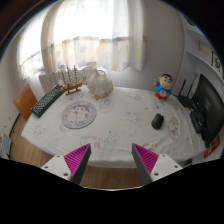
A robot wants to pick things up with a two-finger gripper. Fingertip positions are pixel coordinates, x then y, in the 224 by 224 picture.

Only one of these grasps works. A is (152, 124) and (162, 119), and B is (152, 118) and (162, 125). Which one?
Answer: B

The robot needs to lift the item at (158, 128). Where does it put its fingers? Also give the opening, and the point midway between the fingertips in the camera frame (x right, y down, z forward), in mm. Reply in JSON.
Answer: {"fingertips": [[152, 118], [163, 125]], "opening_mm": 87, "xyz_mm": [279, 62, 482]}

